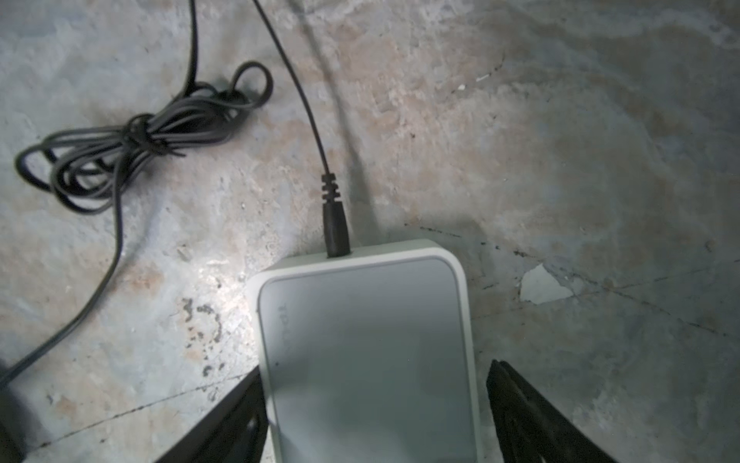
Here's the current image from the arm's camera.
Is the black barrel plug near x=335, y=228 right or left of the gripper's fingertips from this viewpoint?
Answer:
left
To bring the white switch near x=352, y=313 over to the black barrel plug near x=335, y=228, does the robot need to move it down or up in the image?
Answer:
up
